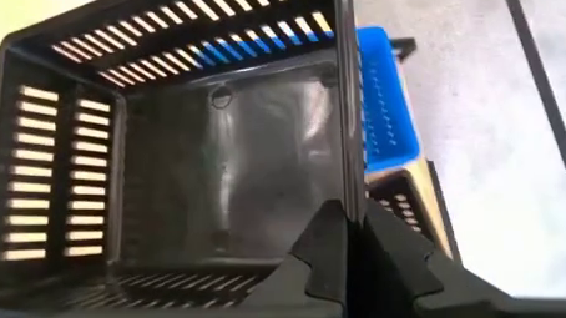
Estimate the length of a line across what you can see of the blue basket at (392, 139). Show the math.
Physical size ≈ 11.1 cm
Edge pixels: (385, 32), (393, 166)
Size in the image = √((393 − 385)² + (166 − 32)²) = 134 px
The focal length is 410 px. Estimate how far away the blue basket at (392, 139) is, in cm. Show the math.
Distance from the camera = focal length × physical size / size in the image = 410 × 11.1 / 134 = 34.0 cm
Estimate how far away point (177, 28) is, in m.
0.18
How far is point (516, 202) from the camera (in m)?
1.49
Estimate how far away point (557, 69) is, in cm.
167.9
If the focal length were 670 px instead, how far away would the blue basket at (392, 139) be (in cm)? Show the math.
Distance from the camera = focal length × physical size / size in the image = 670 × 11.1 / 134 = 55.5 cm
